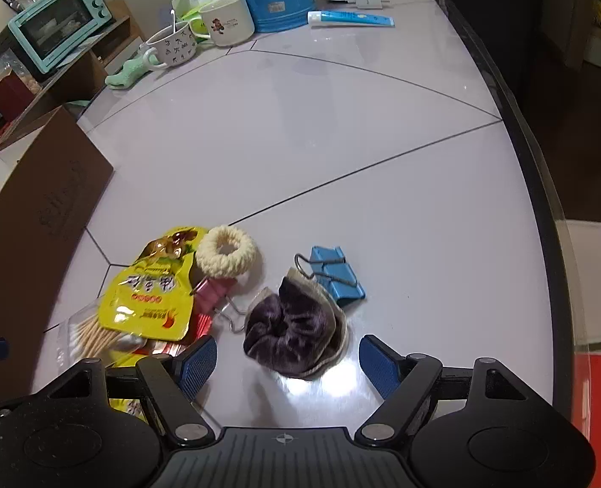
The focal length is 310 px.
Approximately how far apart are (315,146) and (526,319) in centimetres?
23.4

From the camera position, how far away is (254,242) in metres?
0.231

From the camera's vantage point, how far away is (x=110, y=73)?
0.965 meters

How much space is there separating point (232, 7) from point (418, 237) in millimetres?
467

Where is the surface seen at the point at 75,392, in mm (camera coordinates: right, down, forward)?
(-63, 41, 65)

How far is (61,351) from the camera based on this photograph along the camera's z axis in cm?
20.2

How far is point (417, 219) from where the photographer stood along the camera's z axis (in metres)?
0.233

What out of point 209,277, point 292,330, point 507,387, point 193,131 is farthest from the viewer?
point 193,131

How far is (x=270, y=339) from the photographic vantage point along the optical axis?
0.175 metres

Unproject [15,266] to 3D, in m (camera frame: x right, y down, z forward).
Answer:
(-0.276, 0.016, 0.214)

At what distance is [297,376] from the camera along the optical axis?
191 millimetres

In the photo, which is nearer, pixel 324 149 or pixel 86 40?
pixel 324 149

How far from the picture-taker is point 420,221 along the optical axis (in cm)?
23.1

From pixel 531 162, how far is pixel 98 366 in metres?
0.346

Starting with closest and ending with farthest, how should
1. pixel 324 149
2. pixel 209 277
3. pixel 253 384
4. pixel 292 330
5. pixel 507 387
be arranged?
pixel 507 387 → pixel 292 330 → pixel 253 384 → pixel 209 277 → pixel 324 149

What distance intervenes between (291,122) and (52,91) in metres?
1.335

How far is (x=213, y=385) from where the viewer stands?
19.7 cm

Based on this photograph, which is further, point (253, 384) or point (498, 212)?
point (498, 212)

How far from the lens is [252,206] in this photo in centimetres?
27.0

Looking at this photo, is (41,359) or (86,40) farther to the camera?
(86,40)

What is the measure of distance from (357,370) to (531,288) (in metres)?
0.142

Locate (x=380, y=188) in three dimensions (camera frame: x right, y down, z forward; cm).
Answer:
(6.6, -4.6, 25.3)

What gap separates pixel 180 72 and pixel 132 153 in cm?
20.7
